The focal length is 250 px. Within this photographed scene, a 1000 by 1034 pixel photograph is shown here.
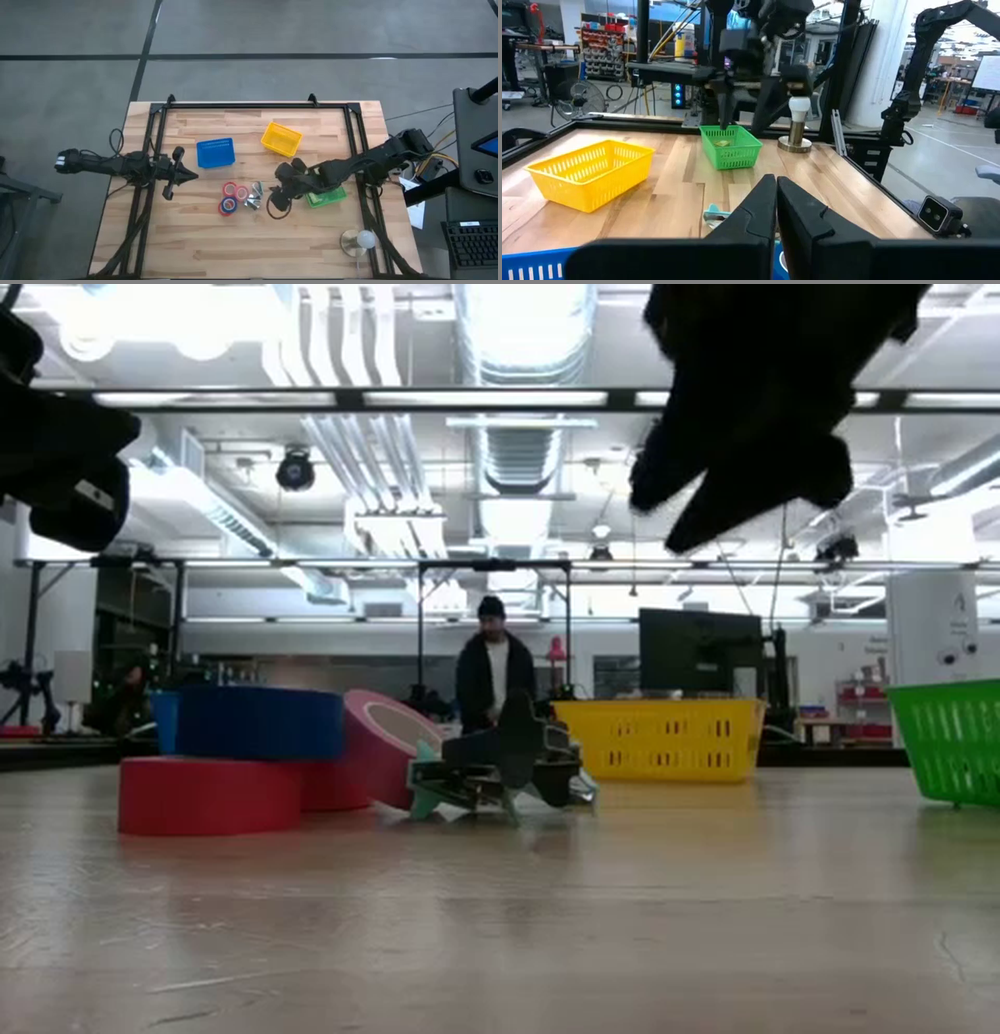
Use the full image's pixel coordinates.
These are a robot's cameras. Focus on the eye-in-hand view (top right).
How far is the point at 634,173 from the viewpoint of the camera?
17.29 inches

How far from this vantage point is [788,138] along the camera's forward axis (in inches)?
29.75

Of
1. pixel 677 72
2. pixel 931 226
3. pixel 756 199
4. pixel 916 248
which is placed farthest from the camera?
pixel 677 72

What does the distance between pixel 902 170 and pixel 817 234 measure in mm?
2950

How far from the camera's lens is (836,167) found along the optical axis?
635mm

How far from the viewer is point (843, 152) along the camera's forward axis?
0.73 metres

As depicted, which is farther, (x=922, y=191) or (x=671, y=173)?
(x=922, y=191)

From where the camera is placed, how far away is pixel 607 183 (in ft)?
1.25

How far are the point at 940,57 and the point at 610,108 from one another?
517.9cm

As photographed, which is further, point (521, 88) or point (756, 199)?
point (521, 88)

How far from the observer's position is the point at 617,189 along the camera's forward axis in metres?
0.41

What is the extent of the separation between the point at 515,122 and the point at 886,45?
4.67 meters

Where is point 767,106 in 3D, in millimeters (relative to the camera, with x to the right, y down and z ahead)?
(21, -51, 362)

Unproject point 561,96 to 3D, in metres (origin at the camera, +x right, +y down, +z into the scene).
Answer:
(-2.494, -0.601, 3.229)

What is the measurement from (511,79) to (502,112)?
0.57 m

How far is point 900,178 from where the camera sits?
2424 mm

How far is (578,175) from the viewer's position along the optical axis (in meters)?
0.44
